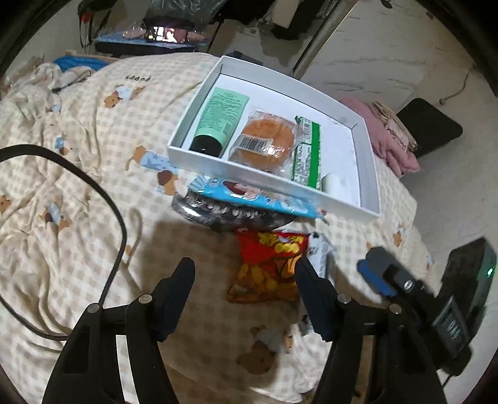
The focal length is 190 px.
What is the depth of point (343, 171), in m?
0.248
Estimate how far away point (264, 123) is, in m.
0.191
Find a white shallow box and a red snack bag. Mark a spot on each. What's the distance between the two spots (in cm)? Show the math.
White shallow box: at (275, 93), depth ≈ 26.1 cm
Red snack bag: at (270, 254), depth ≈ 15.4 cm
Difference in the image plane ≈ 22.8 cm
Depth difference = 26.1 - 15.4 = 10.7 cm
Distance = sqrt(difference in the image plane^2 + depth difference^2) = sqrt(22.8^2 + 10.7^2) = 25.2 cm
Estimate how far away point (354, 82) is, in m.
0.837
